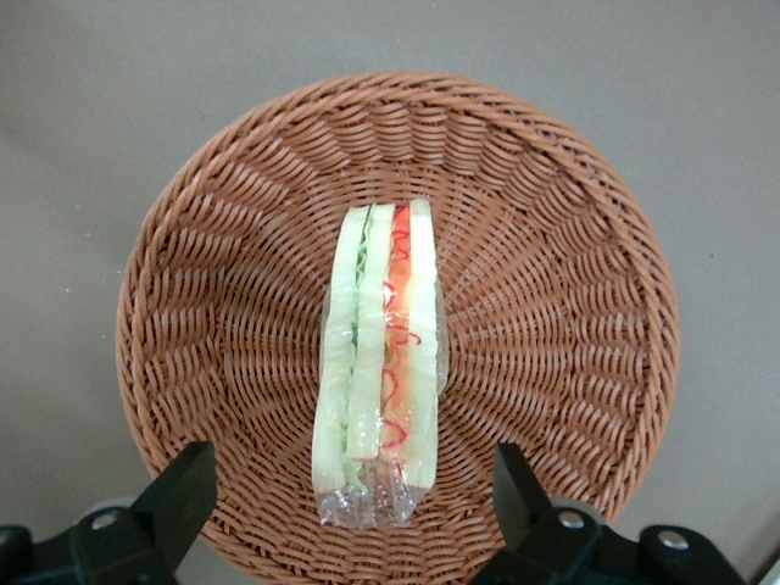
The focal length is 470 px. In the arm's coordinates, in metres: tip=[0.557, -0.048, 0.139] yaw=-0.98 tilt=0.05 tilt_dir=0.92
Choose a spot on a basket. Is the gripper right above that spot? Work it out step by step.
Basket: pixel (219, 317)
Spot straight below the gripper: (361, 435)
Gap right in the image ≈ -0.095 m
Gap up in the image ≈ 0.027 m
Image right, in the arm's axes = (cos(yaw), sin(yaw)) = (cos(-0.98), sin(-0.98)) = (0.557, -0.830)
Image up, in the arm's axes = (-sin(yaw), cos(yaw)) = (0.830, 0.557)
Move = gap right × image right + gap up × image up = -0.095 × (0.557, -0.830) + 0.027 × (0.830, 0.557) = (-0.031, 0.094) m
New position = tip + move = (0.557, -0.048) + (-0.031, 0.094) = (0.526, 0.046) m
Distance to move = √((-0.031)² + 0.094²) = 0.099 m
Lined up (within 0.02 m)? 0.099 ≥ 0.02, so no
